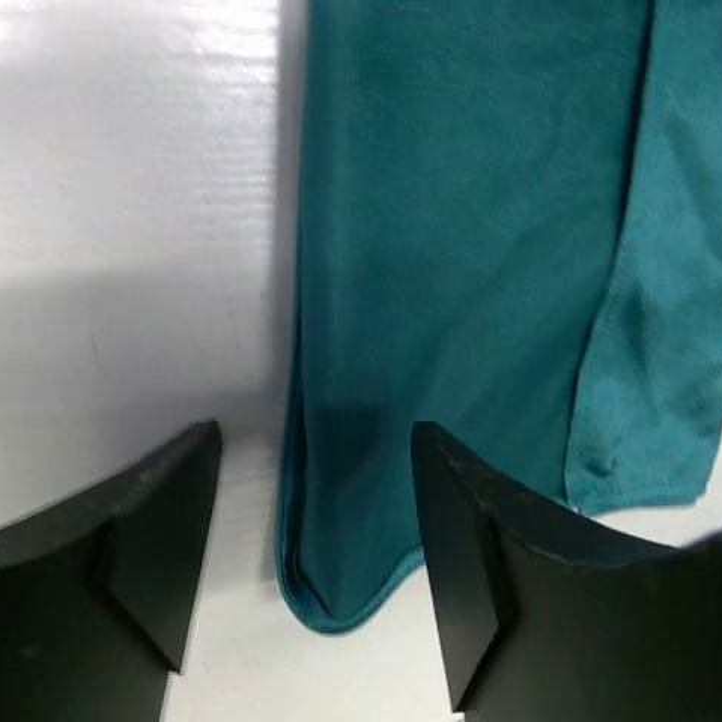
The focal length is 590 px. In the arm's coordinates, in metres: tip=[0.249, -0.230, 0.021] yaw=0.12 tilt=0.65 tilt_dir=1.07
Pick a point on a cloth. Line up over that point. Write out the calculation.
Cloth: at (474, 149)
Going straight down, the gripper lands at: (302, 421)
Error right in the image ≈ 0.050 m
Error up in the image ≈ 0.066 m
Image right, in the arm's axes = (cos(yaw), sin(yaw)) = (cos(0.12), sin(0.12)) = (0.993, 0.120)
Image up, in the arm's axes = (-sin(yaw), cos(yaw)) = (-0.120, 0.993)
Move = error right × image right + error up × image up = 0.050 × (0.993, 0.120) + 0.066 × (-0.120, 0.993) = (0.042, 0.072) m
Goal = tip + move = (0.249, -0.230) + (0.042, 0.072) = (0.291, -0.158) m
Distance to move = √(0.042² + 0.072²) = 0.083 m
Lined up to begin with (within 0.02 m)? 0.083 ≥ 0.02, so no
